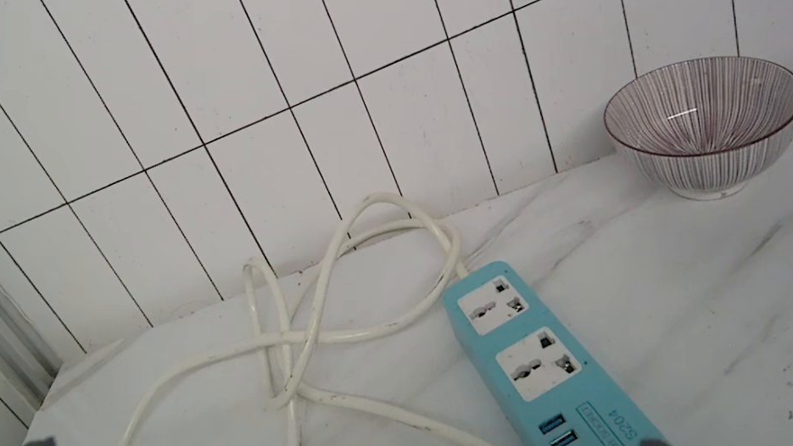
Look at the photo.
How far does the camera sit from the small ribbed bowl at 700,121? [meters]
Approximately 0.401 m
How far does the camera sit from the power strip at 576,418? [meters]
Approximately 0.260 m
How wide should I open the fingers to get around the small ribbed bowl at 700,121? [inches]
Approximately 4.4 in
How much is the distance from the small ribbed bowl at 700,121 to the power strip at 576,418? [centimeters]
Approximately 24.3 cm
